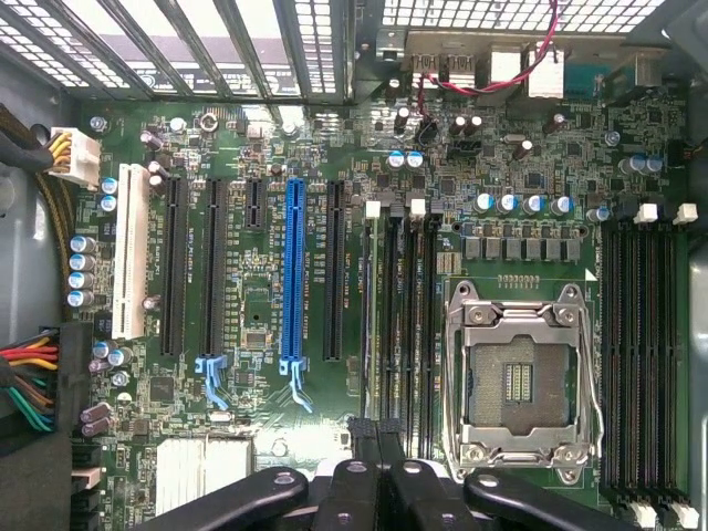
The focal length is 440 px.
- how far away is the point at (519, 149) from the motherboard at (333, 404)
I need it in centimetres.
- Roughly 16.1 cm
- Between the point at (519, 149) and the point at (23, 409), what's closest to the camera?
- The point at (23, 409)
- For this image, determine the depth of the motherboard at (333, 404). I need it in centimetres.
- Roughly 22.3 cm
